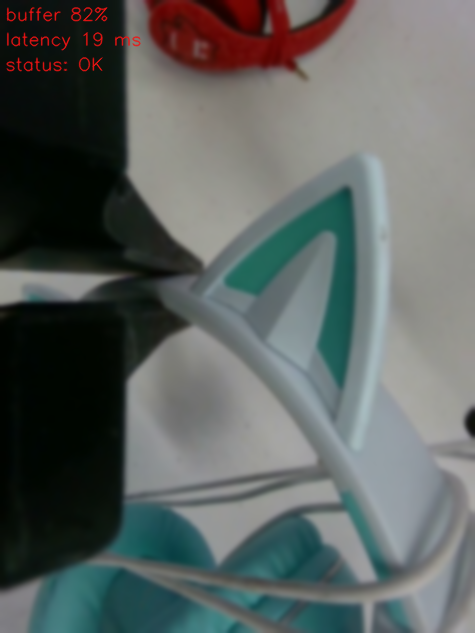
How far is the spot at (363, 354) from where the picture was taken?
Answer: Around 7.0 cm.
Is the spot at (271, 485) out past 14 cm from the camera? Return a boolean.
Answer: true
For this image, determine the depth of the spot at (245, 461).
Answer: About 33.6 cm.
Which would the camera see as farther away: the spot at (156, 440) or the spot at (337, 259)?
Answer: The spot at (156, 440) is the farther one.
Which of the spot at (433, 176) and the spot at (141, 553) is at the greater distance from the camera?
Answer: The spot at (433, 176) sits farther back.
